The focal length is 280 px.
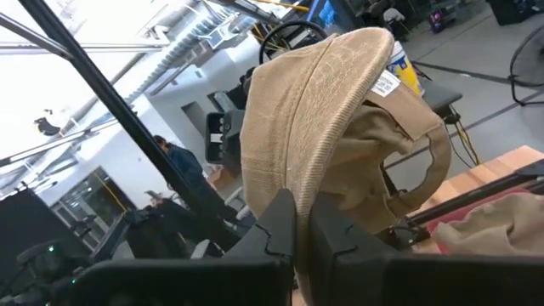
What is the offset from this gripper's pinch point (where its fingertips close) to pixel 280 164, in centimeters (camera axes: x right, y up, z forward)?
(-0.6, 1.5, 0.8)

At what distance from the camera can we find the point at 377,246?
0.208 ft

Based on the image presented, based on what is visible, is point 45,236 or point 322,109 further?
point 45,236

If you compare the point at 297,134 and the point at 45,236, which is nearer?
the point at 297,134

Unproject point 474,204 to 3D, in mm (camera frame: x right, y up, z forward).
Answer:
(449, -108, 598)

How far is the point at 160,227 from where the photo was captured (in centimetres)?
181.8

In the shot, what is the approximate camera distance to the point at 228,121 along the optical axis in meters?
0.286

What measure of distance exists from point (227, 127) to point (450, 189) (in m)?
0.688

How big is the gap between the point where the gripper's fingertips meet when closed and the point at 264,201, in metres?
0.023

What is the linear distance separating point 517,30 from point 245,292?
17.115ft

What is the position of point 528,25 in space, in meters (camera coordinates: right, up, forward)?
(3.383, 1.689, 3.583)

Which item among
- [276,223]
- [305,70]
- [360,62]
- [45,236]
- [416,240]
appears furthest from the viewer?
[45,236]

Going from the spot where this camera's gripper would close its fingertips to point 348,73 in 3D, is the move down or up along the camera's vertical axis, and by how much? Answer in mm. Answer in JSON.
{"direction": "up", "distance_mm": 47}

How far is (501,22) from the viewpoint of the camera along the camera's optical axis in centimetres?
412.7

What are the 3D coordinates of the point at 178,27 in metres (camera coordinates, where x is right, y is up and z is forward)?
(-1.451, 2.047, 4.403)

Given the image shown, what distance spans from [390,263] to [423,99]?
1.084 metres

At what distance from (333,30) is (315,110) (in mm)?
1039

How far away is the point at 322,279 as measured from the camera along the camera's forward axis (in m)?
0.074

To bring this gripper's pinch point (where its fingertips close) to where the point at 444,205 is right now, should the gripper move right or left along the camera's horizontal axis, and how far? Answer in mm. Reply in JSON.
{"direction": "right", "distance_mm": 417}

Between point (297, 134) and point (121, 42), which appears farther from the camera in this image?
point (121, 42)

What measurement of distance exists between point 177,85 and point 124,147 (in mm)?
1522

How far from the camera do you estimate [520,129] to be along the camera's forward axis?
2.107m

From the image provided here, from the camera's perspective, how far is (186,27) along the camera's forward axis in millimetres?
4391

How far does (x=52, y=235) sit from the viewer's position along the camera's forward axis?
1969mm

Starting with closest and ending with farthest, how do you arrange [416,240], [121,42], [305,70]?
[305,70]
[416,240]
[121,42]

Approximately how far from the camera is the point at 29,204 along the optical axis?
196.9cm
